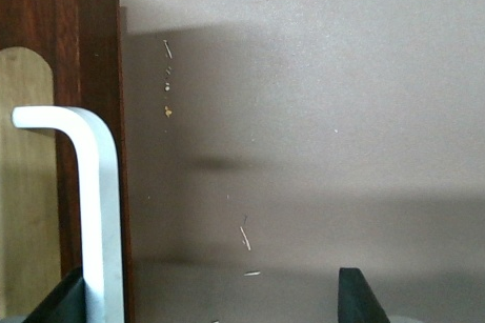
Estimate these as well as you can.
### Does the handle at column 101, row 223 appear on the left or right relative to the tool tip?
left

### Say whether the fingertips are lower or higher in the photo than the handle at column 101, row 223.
lower

